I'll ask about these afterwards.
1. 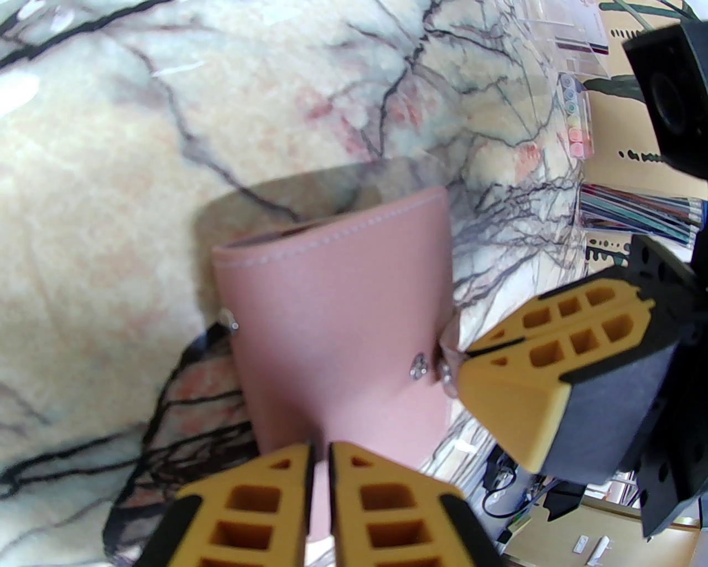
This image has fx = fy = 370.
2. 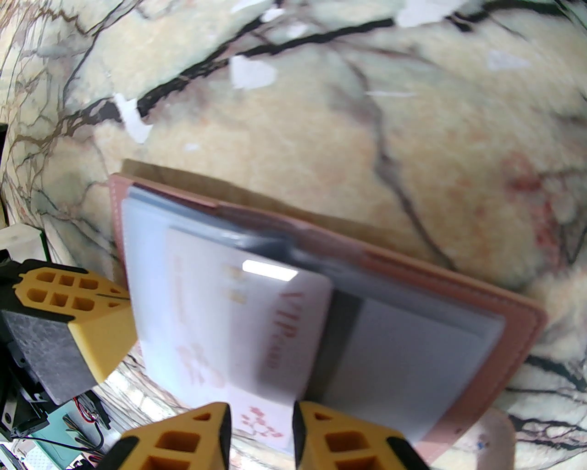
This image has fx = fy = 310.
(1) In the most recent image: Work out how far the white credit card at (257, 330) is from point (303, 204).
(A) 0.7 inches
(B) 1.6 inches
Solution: (B)
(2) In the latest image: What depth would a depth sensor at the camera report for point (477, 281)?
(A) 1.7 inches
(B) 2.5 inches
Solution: (B)
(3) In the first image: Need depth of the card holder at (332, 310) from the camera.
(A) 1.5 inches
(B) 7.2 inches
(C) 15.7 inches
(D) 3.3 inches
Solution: (D)
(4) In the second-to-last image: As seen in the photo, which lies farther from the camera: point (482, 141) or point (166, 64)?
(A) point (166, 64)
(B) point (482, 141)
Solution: (B)
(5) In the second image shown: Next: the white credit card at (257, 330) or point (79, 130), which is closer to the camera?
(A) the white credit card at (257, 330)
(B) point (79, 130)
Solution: (A)
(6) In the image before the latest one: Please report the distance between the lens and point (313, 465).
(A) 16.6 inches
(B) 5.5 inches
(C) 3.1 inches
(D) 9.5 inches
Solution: (C)
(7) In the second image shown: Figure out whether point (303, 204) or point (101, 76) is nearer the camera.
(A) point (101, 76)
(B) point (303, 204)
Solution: (B)
